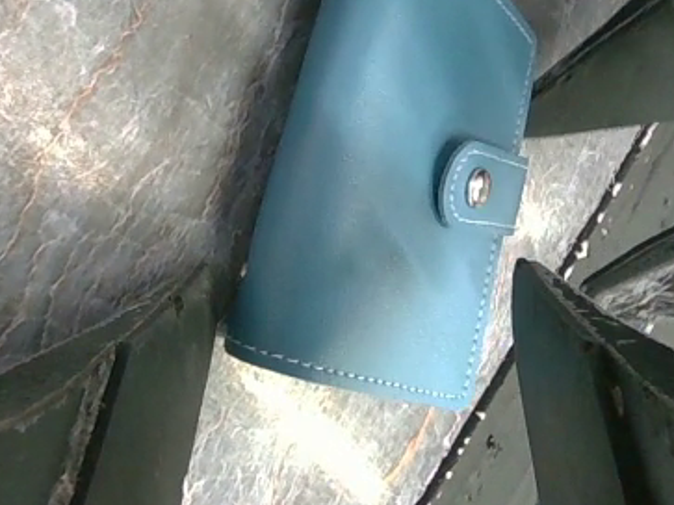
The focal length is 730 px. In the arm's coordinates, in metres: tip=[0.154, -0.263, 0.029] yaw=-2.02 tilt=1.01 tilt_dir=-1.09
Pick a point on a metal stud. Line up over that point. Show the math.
Metal stud: pixel (478, 182)
Spot straight below the gripper: (347, 279)
Offset right in the picture: about 0.041 m
Offset up in the picture: about 0.017 m
Picture right, in the arm's axes = (cos(yaw), sin(yaw)) = (cos(-2.02), sin(-2.02)) = (-0.434, -0.901)
Picture up, in the arm's axes = (-sin(yaw), cos(yaw)) = (0.901, -0.434)
Move = offset right * picture right + offset up * picture up = 0.041 * (-0.434, -0.901) + 0.017 * (0.901, -0.434) = (-0.002, -0.044) m
New position = tip + move = (0.154, -0.263) + (-0.002, -0.044) = (0.152, -0.307) m
Distance to move = sqrt((-0.002)^2 + (-0.044)^2) = 0.044 m
Lined up already (within 0.02 m)? 0.044 >= 0.02, so no
